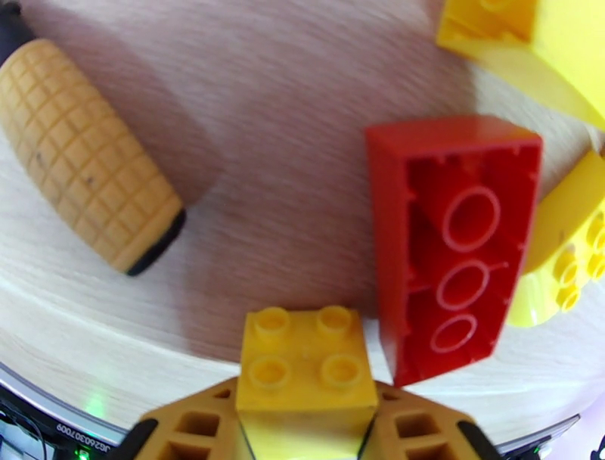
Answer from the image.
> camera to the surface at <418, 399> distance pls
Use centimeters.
7.4
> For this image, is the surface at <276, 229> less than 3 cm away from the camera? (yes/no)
No
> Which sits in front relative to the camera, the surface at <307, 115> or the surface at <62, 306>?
surface at <307, 115>
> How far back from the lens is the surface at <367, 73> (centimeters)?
5.7
